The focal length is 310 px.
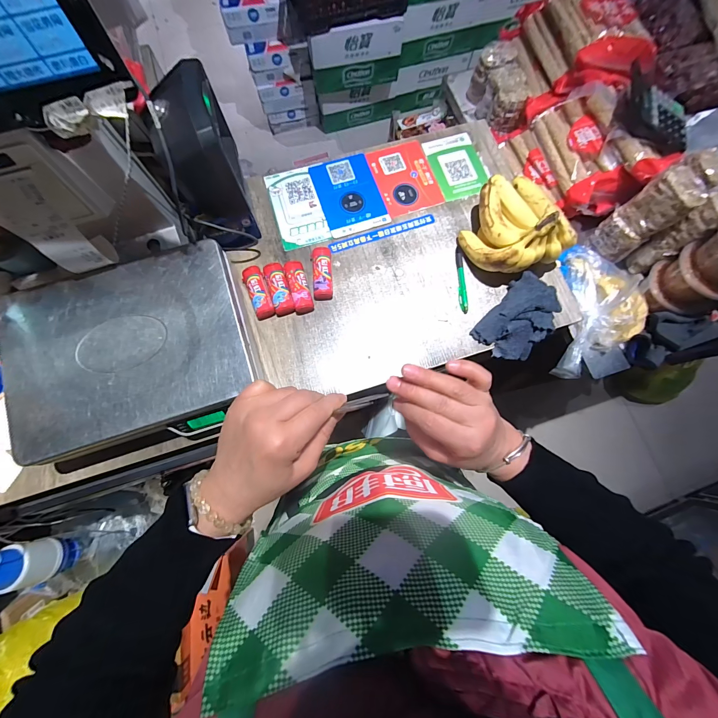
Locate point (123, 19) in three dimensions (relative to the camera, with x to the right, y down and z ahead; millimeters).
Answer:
(-273, -394, 363)

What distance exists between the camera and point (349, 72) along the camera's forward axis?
144.3 centimetres

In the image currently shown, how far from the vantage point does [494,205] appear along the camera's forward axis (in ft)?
1.848

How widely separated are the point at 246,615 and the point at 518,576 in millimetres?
163

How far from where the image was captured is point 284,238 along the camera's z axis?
1.996ft

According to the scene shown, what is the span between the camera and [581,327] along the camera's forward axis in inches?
24.41

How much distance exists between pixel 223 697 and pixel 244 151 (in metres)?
2.260

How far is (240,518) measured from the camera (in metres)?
0.264

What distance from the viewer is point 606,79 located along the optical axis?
600 mm

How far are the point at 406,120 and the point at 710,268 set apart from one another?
741 millimetres

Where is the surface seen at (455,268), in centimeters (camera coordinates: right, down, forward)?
(18.6, -17.4, 60.0)

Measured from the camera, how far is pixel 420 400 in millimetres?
279

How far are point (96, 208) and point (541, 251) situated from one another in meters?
0.672

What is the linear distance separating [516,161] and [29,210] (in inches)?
33.61

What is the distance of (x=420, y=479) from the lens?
0.974ft

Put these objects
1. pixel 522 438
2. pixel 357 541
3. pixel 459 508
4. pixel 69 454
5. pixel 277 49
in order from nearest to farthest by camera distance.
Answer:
pixel 357 541
pixel 459 508
pixel 522 438
pixel 69 454
pixel 277 49

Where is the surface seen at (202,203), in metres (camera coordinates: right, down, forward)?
(-0.250, -0.248, 0.500)

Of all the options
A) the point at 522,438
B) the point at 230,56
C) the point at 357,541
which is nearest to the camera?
the point at 357,541

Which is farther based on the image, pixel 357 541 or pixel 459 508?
pixel 459 508

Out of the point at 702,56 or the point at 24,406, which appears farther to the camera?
the point at 702,56

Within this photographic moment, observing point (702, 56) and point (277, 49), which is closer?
point (702, 56)

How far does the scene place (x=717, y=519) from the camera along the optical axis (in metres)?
1.207

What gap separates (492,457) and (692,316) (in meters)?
0.619
